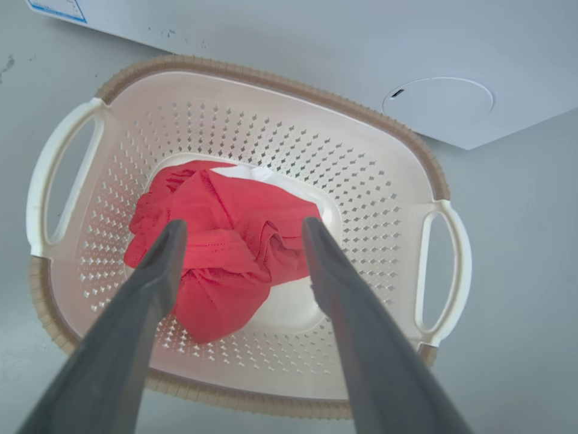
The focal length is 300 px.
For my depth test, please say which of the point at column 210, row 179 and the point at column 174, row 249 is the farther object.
The point at column 210, row 179.
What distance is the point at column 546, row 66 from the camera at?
~0.279 metres.
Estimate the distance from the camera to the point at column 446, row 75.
~0.315 metres.
